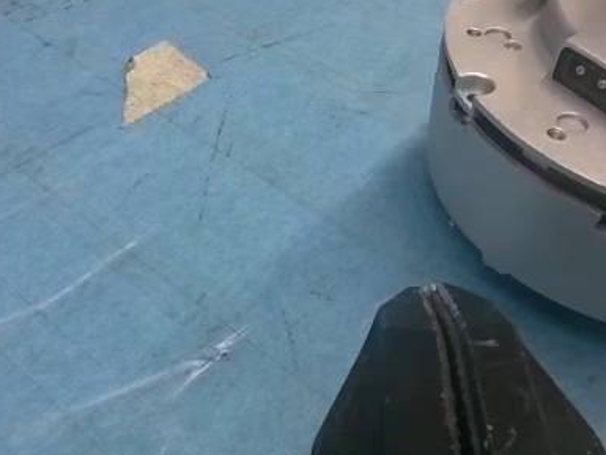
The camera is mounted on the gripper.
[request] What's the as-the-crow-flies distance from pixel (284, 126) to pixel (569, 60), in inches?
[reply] 2.9
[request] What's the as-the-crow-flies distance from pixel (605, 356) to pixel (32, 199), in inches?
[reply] 5.0
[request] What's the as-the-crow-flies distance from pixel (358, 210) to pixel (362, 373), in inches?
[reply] 2.6
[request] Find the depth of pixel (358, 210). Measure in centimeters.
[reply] 14.1
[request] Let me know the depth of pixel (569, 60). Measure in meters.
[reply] 0.108
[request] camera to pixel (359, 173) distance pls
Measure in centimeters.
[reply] 14.9
